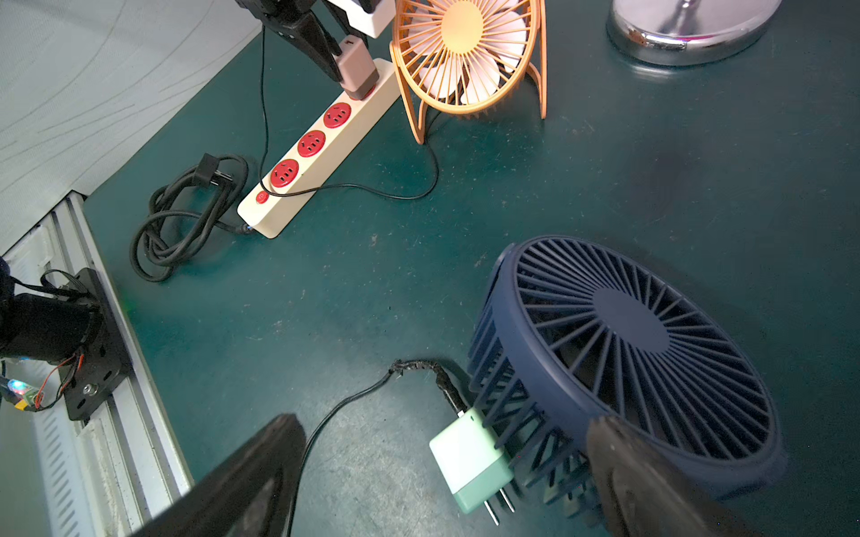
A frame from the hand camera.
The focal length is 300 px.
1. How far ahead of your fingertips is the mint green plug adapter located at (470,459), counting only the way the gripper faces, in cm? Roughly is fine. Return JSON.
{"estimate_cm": 6}
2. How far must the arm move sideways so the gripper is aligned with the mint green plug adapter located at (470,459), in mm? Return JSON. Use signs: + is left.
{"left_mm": -20}
